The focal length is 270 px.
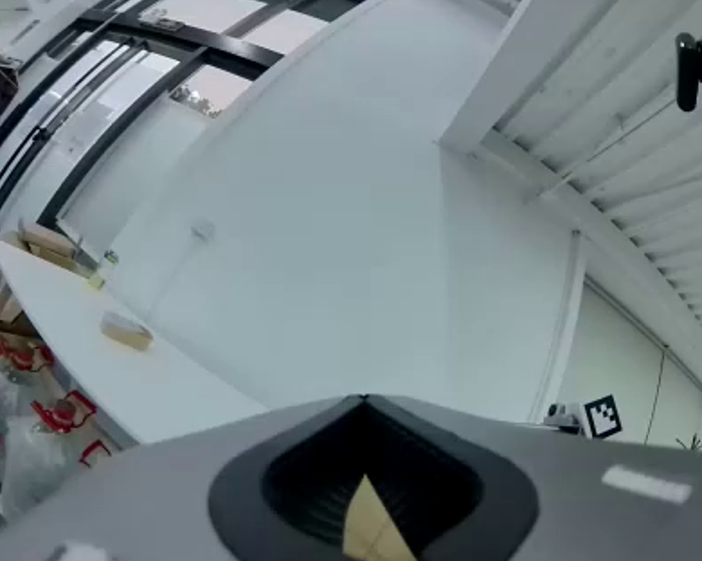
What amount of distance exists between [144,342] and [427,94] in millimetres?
1957

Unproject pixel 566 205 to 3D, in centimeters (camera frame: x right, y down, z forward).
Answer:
(131.9, -45.2, 135.0)

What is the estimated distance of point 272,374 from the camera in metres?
1.100

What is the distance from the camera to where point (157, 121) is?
162.4 centimetres

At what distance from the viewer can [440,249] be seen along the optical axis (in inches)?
51.05

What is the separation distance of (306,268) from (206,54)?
7.022 ft

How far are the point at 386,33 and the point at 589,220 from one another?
2.002 meters

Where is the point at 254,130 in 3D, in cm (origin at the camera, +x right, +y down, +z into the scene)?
(-52.9, -80.5, 131.2)

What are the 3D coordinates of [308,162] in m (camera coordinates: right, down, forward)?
(-0.220, -0.599, 1.305)

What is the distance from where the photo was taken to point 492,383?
122.1 centimetres

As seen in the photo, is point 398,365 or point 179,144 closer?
point 398,365

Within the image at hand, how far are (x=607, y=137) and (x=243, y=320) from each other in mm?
2078

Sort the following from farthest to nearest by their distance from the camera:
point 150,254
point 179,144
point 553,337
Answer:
point 179,144
point 553,337
point 150,254

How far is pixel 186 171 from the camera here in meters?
1.208

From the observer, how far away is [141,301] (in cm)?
107.3

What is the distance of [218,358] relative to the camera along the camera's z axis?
108.1cm

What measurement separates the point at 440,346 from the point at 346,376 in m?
0.454

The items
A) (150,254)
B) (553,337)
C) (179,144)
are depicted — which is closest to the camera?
(150,254)

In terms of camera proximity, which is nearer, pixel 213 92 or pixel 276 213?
pixel 276 213

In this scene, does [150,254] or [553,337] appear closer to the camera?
[150,254]

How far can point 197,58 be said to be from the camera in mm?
1664

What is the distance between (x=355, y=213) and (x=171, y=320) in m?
0.971

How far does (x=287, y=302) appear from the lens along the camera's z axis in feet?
3.824
